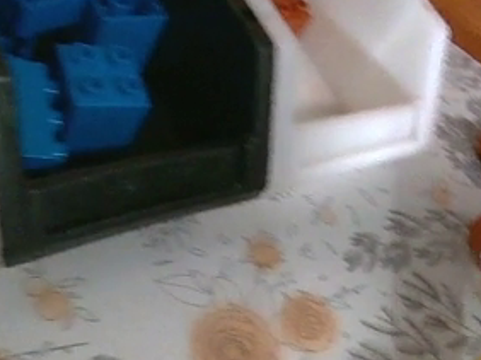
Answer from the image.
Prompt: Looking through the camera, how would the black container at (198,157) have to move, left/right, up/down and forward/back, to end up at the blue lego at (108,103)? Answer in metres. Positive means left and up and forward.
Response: (0.036, 0.022, -0.002)

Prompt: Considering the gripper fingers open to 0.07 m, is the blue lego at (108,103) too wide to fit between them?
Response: No.

